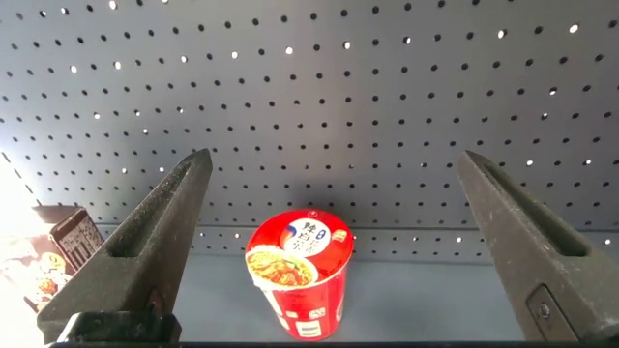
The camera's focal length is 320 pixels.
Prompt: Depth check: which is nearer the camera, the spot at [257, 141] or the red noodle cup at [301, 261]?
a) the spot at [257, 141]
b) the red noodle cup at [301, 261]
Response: b

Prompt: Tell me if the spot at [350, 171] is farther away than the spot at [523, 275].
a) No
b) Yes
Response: b

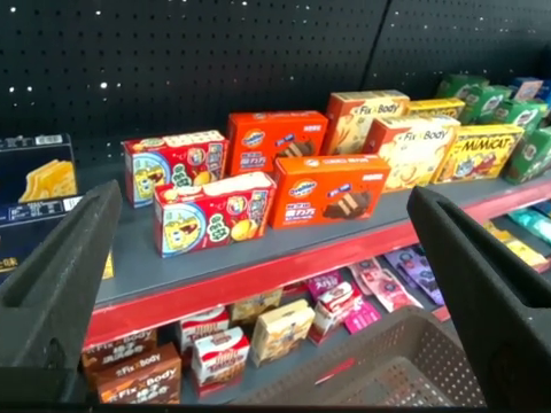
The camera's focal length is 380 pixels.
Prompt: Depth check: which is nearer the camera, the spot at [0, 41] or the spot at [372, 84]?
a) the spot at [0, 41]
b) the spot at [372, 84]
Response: a

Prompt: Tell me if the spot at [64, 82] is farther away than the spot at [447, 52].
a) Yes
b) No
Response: b

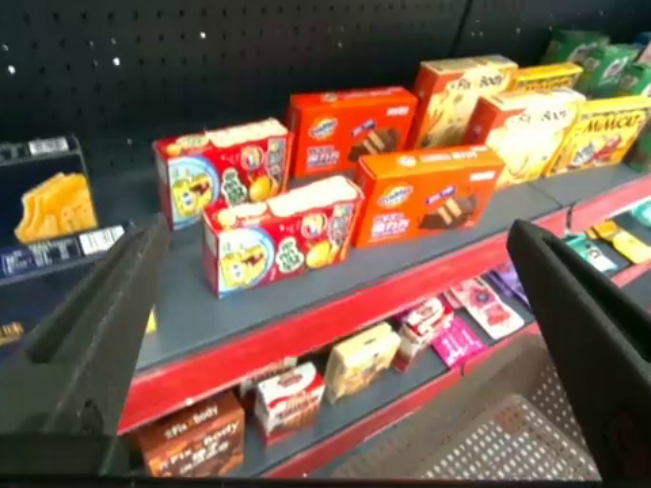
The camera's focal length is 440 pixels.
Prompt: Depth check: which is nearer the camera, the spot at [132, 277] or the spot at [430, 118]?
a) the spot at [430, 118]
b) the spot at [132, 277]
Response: b

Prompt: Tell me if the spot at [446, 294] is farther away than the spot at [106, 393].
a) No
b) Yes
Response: b

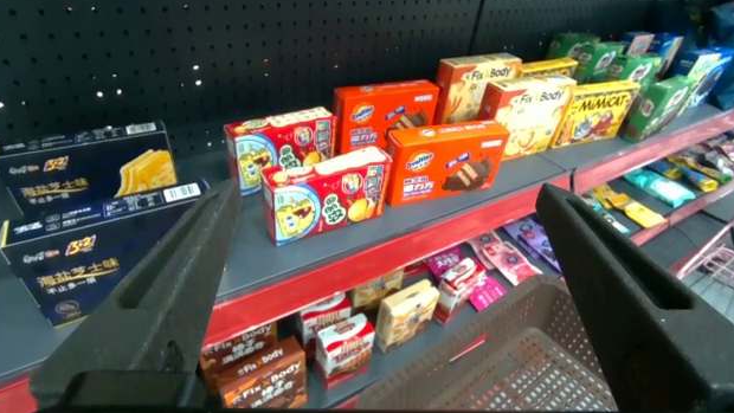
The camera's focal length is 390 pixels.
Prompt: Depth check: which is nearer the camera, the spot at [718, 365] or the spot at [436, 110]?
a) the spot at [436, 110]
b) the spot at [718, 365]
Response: b

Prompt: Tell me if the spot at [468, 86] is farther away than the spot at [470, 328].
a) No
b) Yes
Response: b

